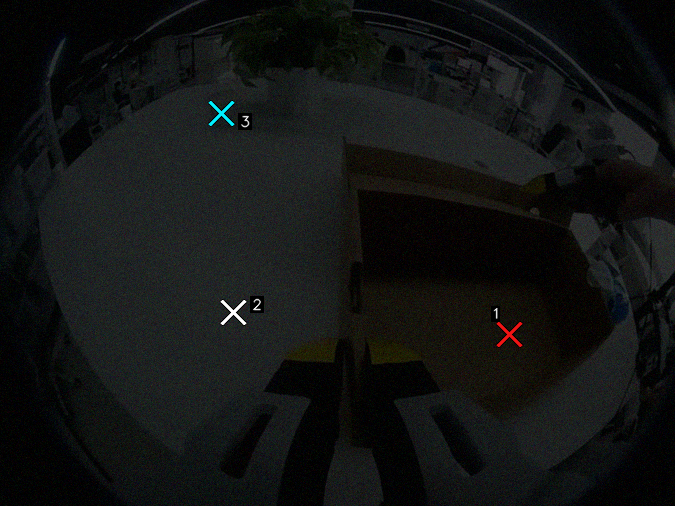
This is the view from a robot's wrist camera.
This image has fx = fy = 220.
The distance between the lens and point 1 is 16.9 centimeters.
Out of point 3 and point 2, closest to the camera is point 2.
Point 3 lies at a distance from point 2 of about 46.1 centimeters.
